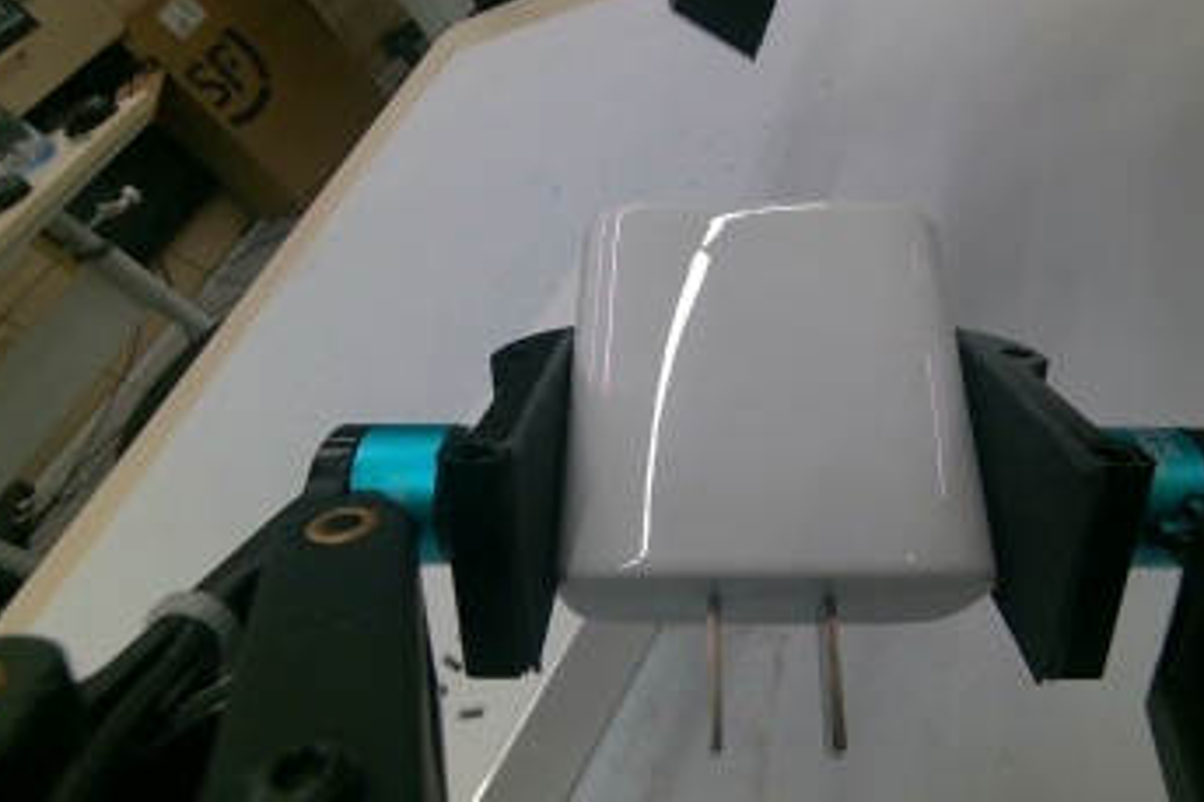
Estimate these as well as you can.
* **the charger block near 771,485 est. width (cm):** 5
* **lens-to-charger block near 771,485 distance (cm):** 9
